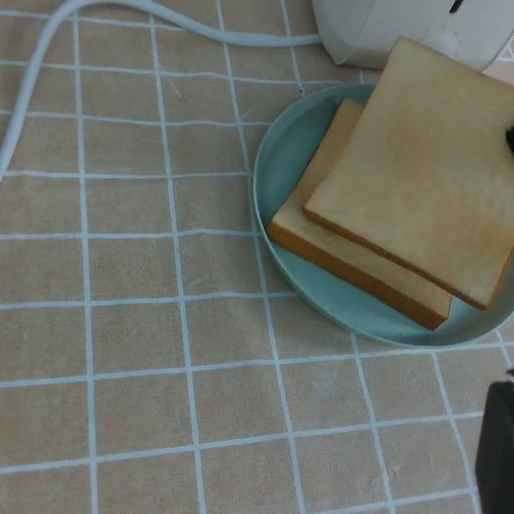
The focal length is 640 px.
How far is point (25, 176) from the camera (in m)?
0.349
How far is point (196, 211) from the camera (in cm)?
36.9
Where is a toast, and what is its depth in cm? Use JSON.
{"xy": [437, 211], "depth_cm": 35.2}
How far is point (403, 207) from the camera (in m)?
0.354
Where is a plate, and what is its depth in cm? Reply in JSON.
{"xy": [348, 305], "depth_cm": 36.9}
